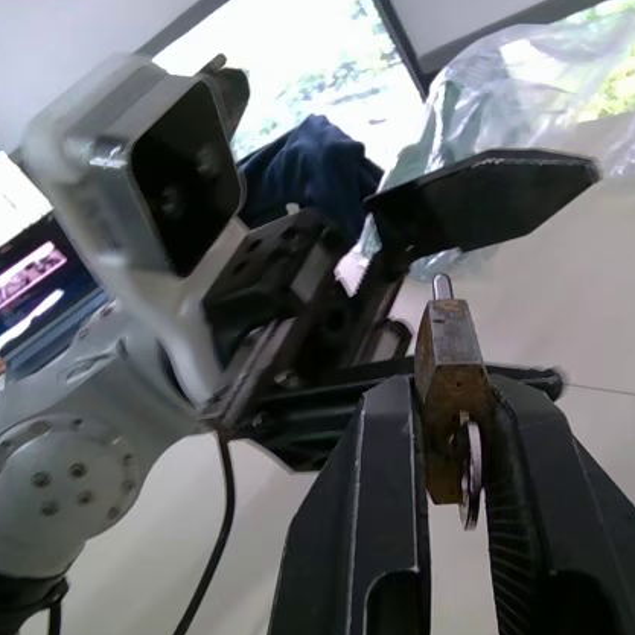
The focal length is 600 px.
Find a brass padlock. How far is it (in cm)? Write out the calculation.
Location: (446, 395)
Edges: (420, 405), (494, 398)
Size in the image = √((494 - 420)² + (405 - 398)²) = 74 px
True size ≈ 1.1 cm
Depth = focal length · true size / size in the image = 600 · 1.1 / 74 = 8.9 cm
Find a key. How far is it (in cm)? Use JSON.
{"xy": [469, 480], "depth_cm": 8.1}
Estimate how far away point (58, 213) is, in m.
0.140
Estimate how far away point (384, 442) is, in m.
0.075
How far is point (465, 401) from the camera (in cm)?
8.6
